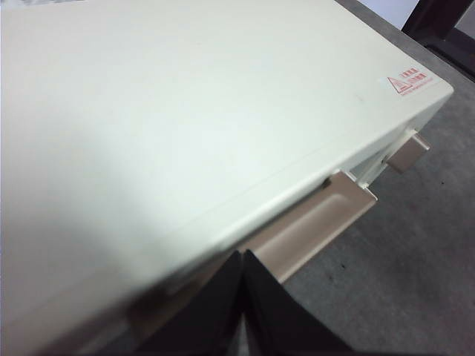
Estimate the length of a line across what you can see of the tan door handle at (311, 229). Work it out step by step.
Real size ≈ 2.3 cm
Endpoints: (296, 209), (324, 246)
Size in pixels = √((324 - 296)² + (246 - 209)²) = 46 px
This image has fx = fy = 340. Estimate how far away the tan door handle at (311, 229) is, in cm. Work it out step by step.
Distance = focal length · real size / size in pixels = 340 · 2.3 / 46 = 17.0 cm
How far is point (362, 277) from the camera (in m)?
0.380
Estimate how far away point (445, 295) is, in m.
0.392
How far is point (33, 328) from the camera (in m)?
0.105
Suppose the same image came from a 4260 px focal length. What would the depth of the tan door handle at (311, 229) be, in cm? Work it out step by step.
Distance = focal length · real size / size in pixels = 4260 · 2.3 / 46 = 213.0 cm
